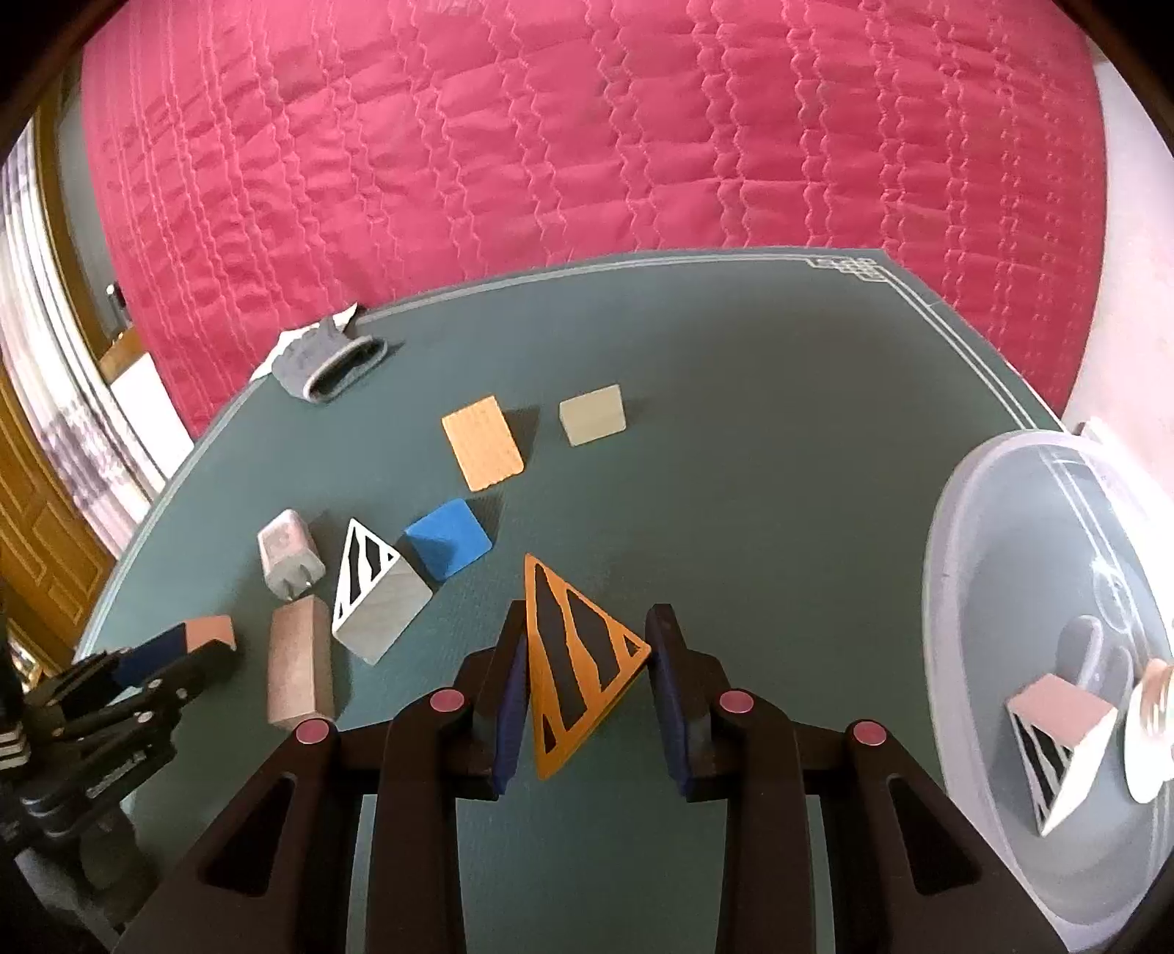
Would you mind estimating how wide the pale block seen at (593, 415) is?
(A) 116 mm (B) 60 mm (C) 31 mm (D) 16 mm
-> C
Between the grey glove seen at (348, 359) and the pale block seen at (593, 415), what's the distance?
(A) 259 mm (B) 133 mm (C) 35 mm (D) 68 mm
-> A
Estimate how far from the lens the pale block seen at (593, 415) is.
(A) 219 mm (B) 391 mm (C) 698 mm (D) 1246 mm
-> A
